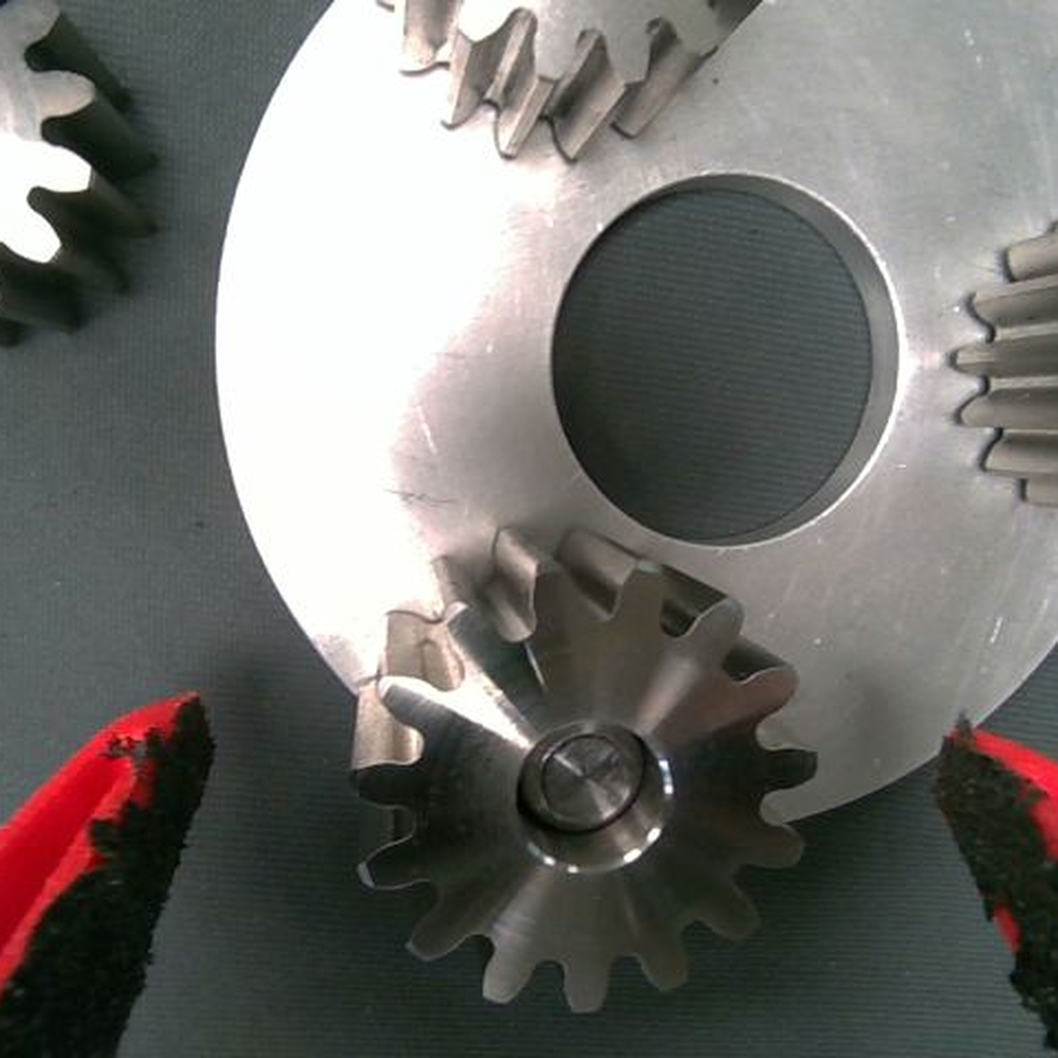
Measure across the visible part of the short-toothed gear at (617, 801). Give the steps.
Physical size ≈ 4.9 cm
Edge pixels: (370, 691), (768, 868)
Size in the image = √((768 − 370)² + (868 − 691)²) = 436 px
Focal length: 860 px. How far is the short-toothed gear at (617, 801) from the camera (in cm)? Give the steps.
Distance = focal length × physical size / size in the image = 860 × 4.9 / 436 = 9.7 cm
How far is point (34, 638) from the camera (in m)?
0.120
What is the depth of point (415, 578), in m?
0.117
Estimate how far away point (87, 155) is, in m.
0.099
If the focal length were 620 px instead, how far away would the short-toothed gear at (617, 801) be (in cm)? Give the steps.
Distance = focal length × physical size / size in the image = 620 × 4.9 / 436 = 7.0 cm
